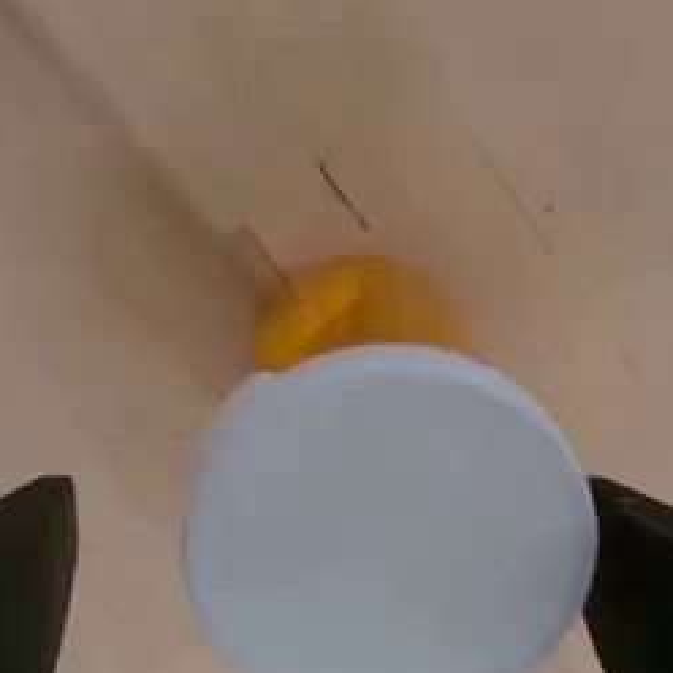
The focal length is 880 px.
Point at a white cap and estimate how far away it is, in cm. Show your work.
Position in the image: (392, 544)
Endpoints: (198, 494), (591, 577)
Apparent span = √((591 - 198)² + (577 - 494)²) = 402 px
Actual span ≈ 4.1 cm
Depth = focal length · actual span / apparent span = 880 · 4.1 / 402 = 9.0 cm
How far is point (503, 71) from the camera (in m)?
0.14
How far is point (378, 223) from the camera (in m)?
0.15
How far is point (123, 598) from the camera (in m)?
0.18
